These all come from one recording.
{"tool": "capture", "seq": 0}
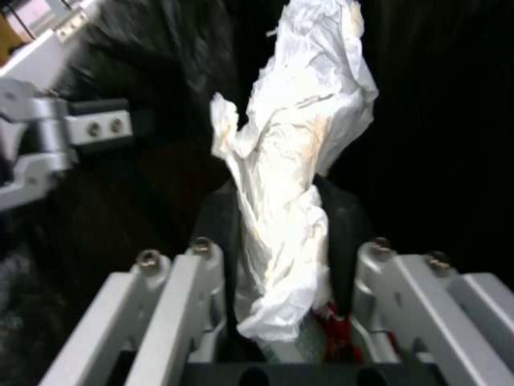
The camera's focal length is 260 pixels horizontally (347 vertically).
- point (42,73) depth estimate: 0.367 m
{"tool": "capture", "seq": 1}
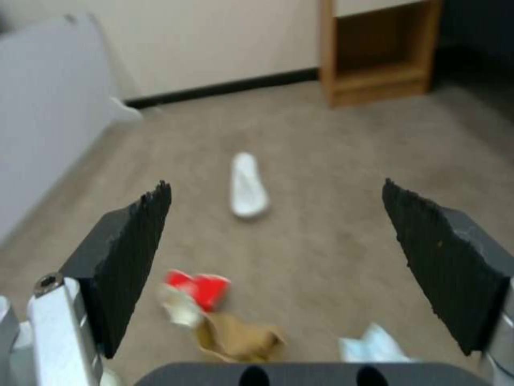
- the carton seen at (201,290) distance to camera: 0.576 m
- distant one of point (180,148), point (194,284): point (180,148)
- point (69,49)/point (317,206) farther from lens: point (69,49)
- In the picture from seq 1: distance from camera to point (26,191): 0.913 m
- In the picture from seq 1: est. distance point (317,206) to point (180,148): 0.647 m
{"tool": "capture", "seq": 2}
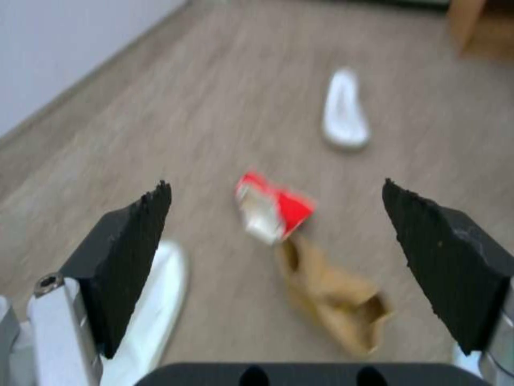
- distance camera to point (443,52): 0.916 m
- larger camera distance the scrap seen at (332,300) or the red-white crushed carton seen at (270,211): the red-white crushed carton
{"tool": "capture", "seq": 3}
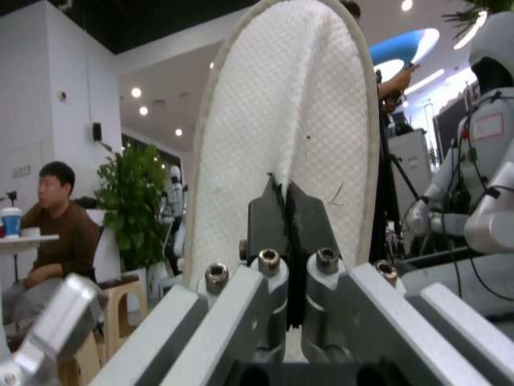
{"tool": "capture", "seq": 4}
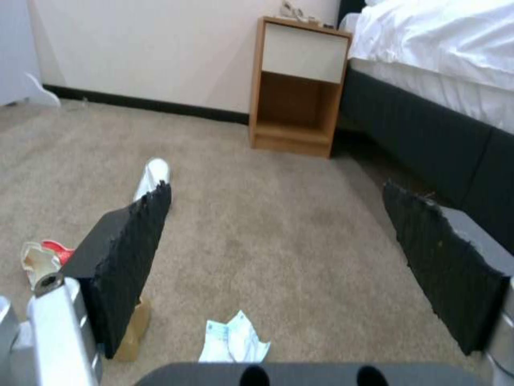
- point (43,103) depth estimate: 1.317 m
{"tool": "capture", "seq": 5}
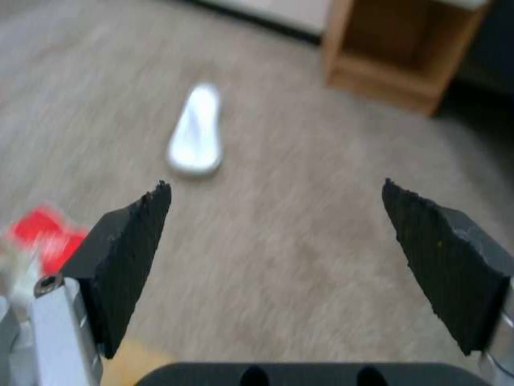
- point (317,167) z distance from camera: 0.633 m
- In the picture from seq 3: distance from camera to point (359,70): 0.180 m
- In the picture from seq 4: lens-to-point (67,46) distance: 1.353 m
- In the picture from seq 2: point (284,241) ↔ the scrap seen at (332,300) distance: 0.098 m
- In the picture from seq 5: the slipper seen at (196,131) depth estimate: 0.576 m
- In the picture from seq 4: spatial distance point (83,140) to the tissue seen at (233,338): 0.966 m
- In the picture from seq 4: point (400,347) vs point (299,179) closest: point (400,347)
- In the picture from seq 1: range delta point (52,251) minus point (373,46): -0.499 m
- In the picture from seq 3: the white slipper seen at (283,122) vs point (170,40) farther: point (170,40)
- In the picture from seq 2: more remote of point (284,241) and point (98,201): point (98,201)
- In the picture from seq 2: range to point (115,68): 0.885 m
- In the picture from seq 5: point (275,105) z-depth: 0.782 m
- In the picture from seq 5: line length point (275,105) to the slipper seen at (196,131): 0.293 m
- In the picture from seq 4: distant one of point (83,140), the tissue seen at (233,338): point (83,140)
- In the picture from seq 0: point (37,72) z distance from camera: 0.366 m
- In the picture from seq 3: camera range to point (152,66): 3.892 m
